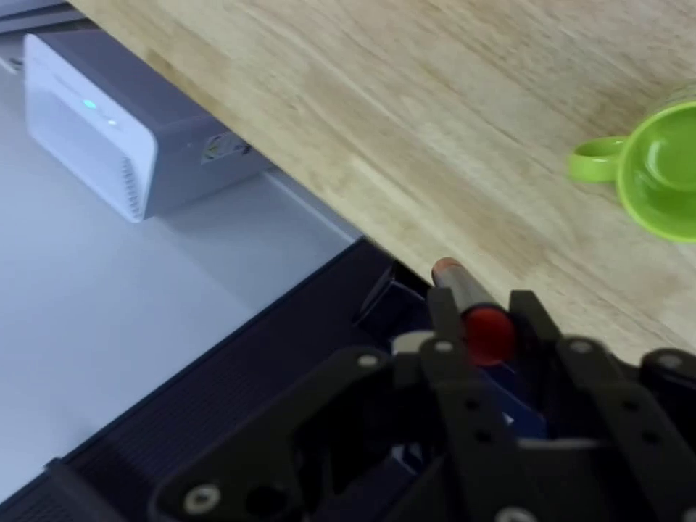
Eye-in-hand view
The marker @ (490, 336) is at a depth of 150 millimeters.
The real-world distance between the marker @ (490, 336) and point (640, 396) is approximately 56 millimeters.
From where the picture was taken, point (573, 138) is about 412 millimeters away.
